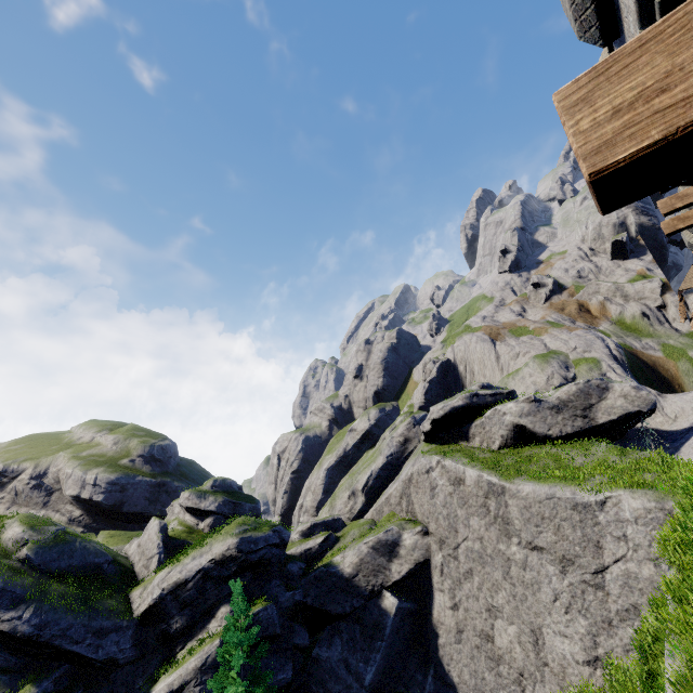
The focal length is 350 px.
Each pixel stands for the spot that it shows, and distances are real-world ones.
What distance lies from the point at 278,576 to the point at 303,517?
33727mm

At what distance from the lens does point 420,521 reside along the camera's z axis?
31.8 meters

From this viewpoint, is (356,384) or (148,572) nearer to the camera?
(148,572)

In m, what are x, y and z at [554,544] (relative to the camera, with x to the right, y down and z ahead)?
(12.31, 11.67, 20.47)

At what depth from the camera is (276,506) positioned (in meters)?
67.2

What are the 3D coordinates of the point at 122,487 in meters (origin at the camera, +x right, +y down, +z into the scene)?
(-30.75, 19.43, 47.66)

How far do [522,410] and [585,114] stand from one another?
3257 centimetres

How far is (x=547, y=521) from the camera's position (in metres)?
21.0

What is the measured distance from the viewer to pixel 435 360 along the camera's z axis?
205 feet

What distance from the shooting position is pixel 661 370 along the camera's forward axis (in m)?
46.2

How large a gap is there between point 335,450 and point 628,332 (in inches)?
2034

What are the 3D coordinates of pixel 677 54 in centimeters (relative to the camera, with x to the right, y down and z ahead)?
(117, -103, 122)

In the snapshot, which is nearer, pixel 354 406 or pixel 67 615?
pixel 67 615

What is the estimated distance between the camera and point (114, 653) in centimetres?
2406

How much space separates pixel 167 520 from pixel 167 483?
1528cm

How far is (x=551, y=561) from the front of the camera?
2036 centimetres

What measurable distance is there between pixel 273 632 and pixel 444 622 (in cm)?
1370

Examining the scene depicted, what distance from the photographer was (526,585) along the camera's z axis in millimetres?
21484

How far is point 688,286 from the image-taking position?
117ft

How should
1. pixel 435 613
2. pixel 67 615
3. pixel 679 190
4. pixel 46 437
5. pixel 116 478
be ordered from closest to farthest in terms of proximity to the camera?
pixel 679 190 → pixel 67 615 → pixel 435 613 → pixel 116 478 → pixel 46 437

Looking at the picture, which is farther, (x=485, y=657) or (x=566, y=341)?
(x=566, y=341)

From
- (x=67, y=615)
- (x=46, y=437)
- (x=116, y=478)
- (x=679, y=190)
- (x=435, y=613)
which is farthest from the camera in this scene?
(x=46, y=437)

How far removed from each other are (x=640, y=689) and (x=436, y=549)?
1813 centimetres
